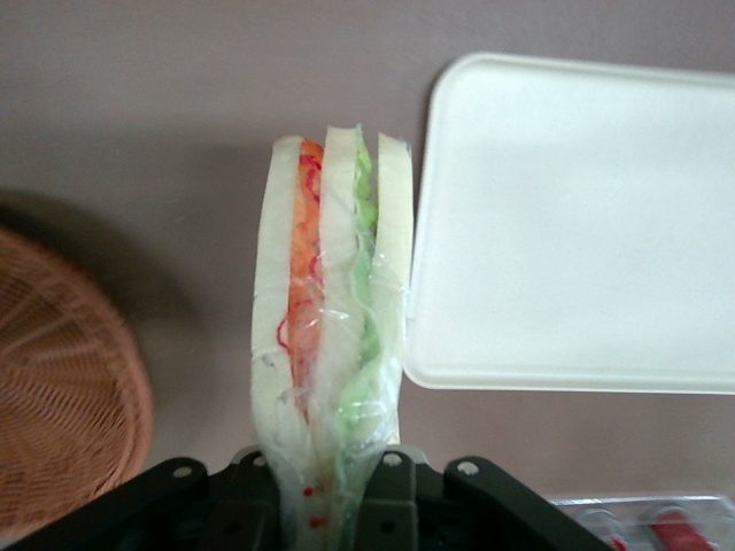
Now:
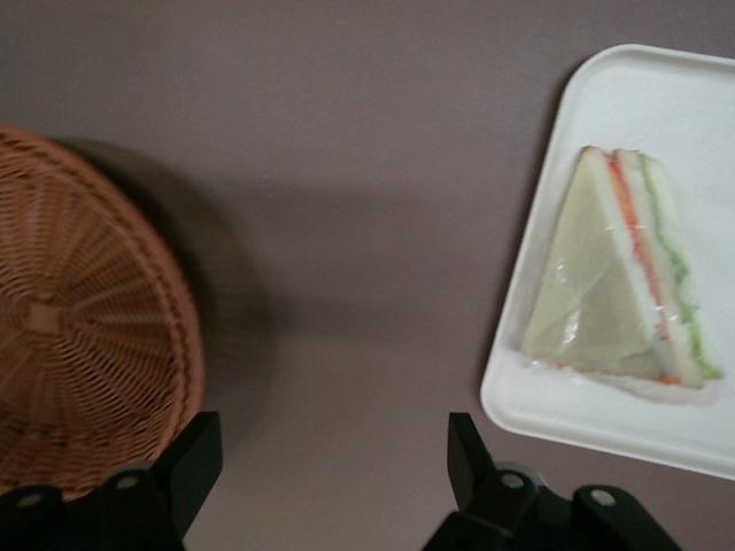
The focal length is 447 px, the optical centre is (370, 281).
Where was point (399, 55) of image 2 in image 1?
[280, 76]
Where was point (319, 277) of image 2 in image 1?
[242, 285]
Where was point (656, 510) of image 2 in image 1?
[553, 424]
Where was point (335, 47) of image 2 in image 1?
[217, 73]
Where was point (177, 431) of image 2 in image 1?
[136, 447]
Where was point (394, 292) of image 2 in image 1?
hidden
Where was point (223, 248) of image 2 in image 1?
[144, 273]
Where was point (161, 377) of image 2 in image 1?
[108, 398]
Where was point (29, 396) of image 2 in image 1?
out of view
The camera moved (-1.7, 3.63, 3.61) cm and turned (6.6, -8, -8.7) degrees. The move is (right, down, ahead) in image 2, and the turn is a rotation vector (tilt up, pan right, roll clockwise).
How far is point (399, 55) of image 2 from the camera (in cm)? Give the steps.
In image 1: (280, 76)
Lens distortion: small
With the camera's turn undone = (280, 76) rotated by (-6.6, 8, 8.7) degrees = (372, 132)
Parallax in y = 132 - 55 = 77 px
Pixels from centre = 132 - 281 = -149 px
Depth = (focal length * move down - pixels from centre * move ahead) / parallax = (447 * 3.63 - (-149) * 3.61) / 77 = (1622.61 - (-537.89)) / 77 = 2160.5 / 77 = 28.1 cm
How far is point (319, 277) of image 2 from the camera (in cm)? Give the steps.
In image 1: (242, 285)
Lens distortion: small
With the camera's turn undone = (242, 285) rotated by (-6.6, 8, 8.7) degrees = (304, 321)
Parallax in y = 321 - 277 = 44 px
Pixels from centre = 321 - 281 = 40 px
Depth = (focal length * move down - pixels from centre * move ahead) / parallax = (447 * 3.63 - 40 * 3.61) / 44 = (1622.61 - 144.4) / 44 = 1478.21 / 44 = 33.6 cm
